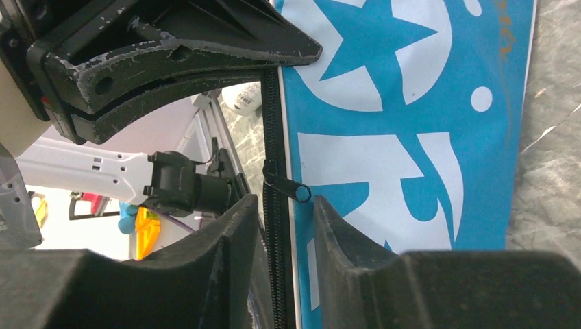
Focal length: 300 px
What distance separates the black zipper from the camera?
roughly 14.2 cm
